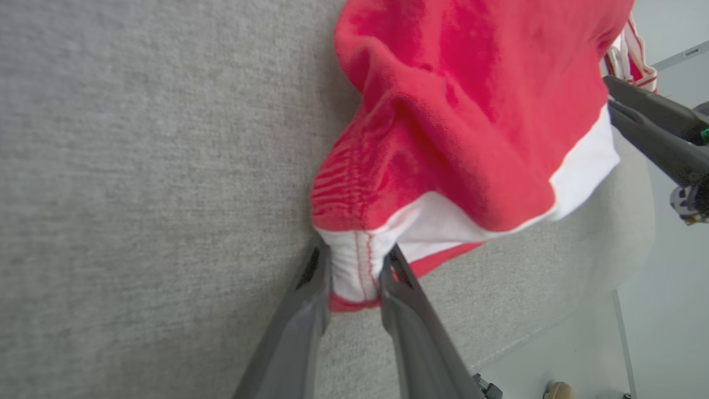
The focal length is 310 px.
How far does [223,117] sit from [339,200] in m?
0.04

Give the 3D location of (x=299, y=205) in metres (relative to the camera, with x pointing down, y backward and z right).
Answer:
(0.002, -0.105, -0.019)

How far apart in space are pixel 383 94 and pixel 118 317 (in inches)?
3.45

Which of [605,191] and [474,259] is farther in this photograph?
[605,191]

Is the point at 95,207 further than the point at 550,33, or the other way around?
the point at 550,33

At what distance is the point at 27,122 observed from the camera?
0.217 feet

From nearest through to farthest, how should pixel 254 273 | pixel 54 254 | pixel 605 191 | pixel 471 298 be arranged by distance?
pixel 54 254
pixel 254 273
pixel 471 298
pixel 605 191

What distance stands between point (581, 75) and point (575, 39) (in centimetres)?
3.0

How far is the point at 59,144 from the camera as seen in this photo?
0.227ft

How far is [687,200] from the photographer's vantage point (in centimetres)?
19.0

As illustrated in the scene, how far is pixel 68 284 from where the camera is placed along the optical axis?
0.07 meters

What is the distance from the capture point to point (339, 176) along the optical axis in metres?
0.09

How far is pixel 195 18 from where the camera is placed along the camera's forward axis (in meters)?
0.09

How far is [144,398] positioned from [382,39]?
119 millimetres

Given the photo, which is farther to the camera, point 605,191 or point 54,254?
point 605,191

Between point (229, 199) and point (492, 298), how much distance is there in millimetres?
149

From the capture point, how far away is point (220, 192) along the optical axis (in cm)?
9.0

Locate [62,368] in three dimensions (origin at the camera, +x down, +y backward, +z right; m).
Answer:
(0.038, -0.064, -0.066)

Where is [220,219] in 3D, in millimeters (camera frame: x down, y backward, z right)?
(6, -89, -39)

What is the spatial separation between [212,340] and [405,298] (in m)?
0.06

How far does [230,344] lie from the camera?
0.283 feet

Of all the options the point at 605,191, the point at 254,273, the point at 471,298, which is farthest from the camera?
the point at 605,191

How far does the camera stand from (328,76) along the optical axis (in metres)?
0.12
